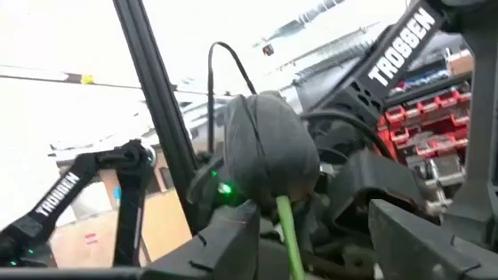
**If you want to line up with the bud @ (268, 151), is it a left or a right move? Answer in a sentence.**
To center on the bud @ (268, 151), the arm must translate left.

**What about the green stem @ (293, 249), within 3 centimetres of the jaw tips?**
Yes

